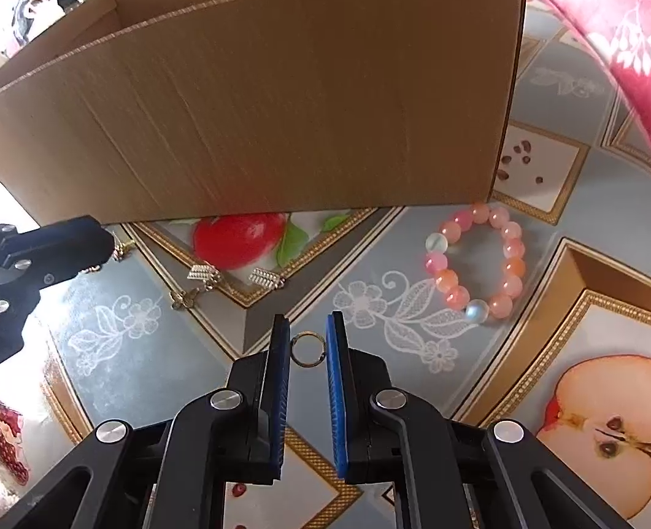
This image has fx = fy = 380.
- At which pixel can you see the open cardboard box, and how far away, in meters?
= <273, 109>, 0.135 meters
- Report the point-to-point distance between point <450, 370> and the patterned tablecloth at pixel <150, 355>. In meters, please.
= 0.131
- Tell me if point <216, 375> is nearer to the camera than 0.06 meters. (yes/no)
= No
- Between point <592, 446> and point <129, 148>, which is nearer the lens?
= point <592, 446>
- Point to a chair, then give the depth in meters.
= Not visible
